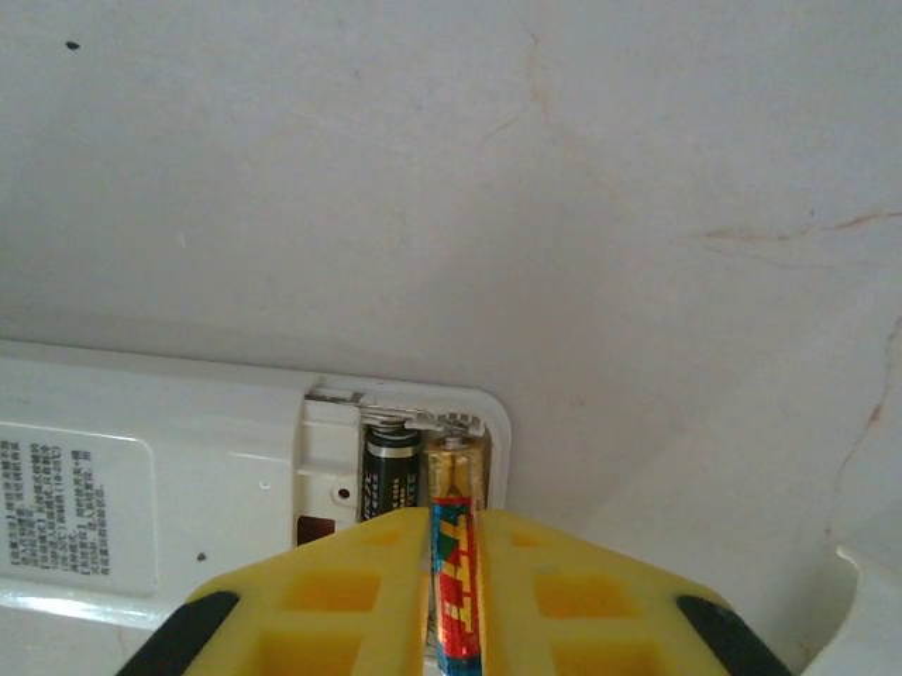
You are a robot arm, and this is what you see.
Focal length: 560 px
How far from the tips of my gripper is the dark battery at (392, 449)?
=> 18 mm
